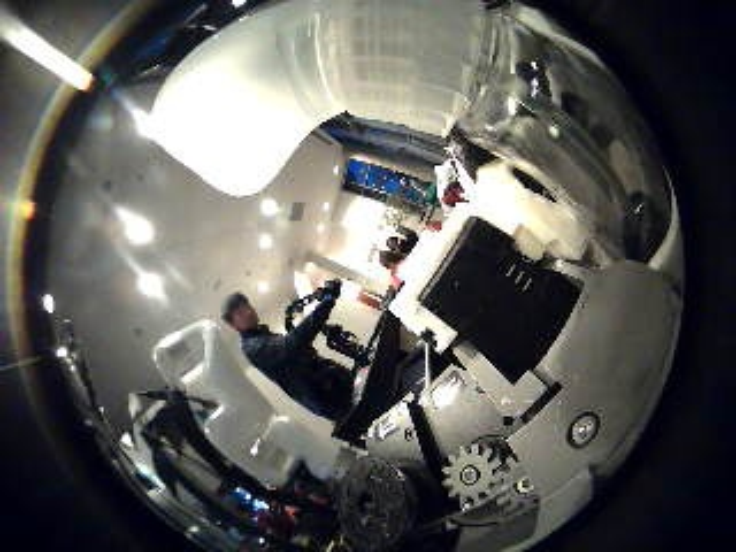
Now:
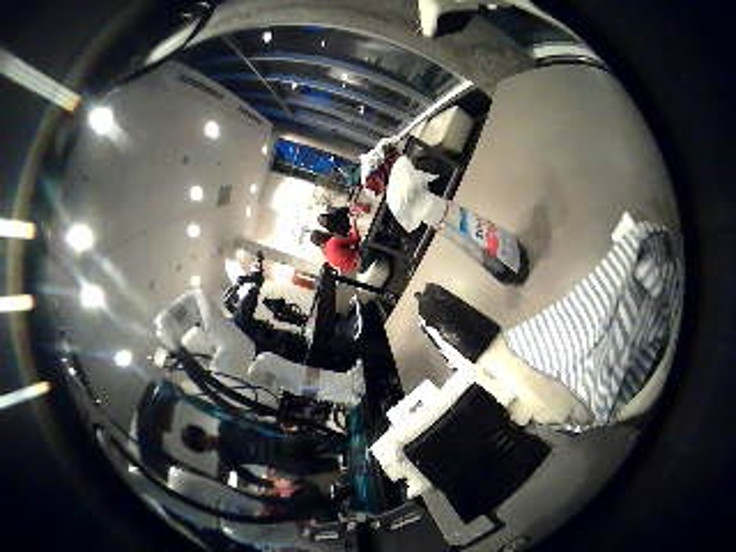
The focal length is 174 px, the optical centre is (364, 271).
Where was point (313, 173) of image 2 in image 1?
[384, 193]
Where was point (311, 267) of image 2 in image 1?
[378, 287]
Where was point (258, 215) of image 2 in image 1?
[330, 232]
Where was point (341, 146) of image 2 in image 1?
[412, 165]
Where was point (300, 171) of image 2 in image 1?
[371, 191]
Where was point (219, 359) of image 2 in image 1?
[218, 419]
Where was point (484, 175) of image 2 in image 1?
out of view
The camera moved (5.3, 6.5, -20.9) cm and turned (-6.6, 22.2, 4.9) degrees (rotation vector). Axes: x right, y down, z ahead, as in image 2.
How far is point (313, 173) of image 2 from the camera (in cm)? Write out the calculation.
Match in image 1: (384, 193)
Lens distortion: too large to triangulate
Depth by eye ≈ 612.9 cm
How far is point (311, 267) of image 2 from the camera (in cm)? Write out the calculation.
Match in image 1: (378, 287)
Lens distortion: small
Without the rotation = (378, 287) rotated by (6.6, -22.2, -4.9) degrees = (309, 269)
Disparity in x = 309 − 311 = -2 px, too small to triangulate
Depth by eye ≈ 627.9 cm
